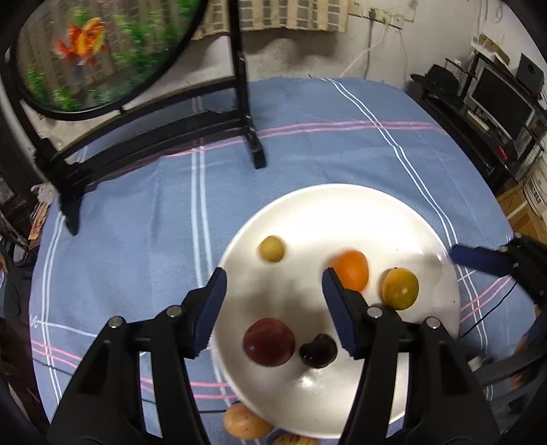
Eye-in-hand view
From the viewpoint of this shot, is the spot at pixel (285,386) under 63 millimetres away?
nope

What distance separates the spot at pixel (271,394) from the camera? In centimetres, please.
about 13.0 centimetres

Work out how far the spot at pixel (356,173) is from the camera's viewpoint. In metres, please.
about 0.264 metres

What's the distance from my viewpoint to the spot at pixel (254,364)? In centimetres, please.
about 14.8 centimetres

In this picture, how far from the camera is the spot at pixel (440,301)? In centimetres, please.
about 16.2 centimetres

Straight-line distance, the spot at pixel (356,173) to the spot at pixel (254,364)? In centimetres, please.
about 25.4 centimetres

